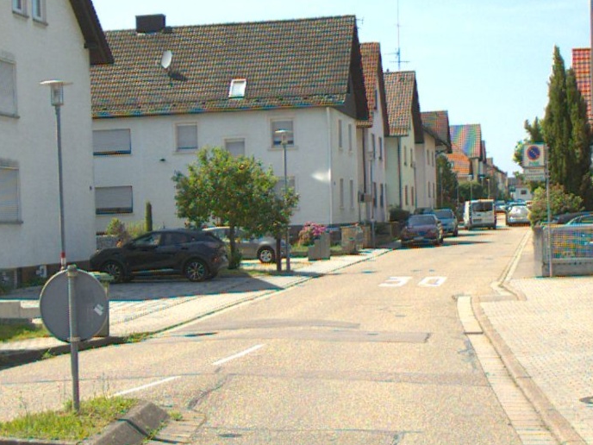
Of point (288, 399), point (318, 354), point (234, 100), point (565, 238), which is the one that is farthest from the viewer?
point (234, 100)

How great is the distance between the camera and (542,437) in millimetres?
11849

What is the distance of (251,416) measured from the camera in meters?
13.0

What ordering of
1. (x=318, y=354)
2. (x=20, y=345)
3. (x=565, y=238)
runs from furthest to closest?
(x=565, y=238) → (x=20, y=345) → (x=318, y=354)

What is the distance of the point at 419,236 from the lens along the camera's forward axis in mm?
68366

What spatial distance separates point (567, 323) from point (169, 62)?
49153 millimetres

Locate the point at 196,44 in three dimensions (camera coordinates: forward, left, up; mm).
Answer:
(72545, 5235, 8818)

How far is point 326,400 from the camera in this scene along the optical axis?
14.1 meters

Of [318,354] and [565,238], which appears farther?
[565,238]

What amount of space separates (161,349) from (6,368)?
2722mm

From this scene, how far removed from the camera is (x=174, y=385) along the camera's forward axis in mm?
15595

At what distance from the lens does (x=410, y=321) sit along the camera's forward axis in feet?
84.0

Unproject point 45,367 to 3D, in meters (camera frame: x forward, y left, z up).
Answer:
(19.59, 3.57, -1.96)

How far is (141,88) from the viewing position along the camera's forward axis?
2781 inches

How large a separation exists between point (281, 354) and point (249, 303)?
13936mm

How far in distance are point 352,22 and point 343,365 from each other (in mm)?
55563

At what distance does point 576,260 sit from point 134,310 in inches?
527

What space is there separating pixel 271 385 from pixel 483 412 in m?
2.83

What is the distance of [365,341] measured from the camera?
21178 mm

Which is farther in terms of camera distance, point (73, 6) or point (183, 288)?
point (73, 6)

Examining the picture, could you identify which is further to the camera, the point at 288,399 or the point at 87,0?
the point at 87,0

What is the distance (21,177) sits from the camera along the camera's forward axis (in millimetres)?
39196

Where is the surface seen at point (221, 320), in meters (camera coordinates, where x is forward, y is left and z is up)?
(28.10, 1.51, -1.88)
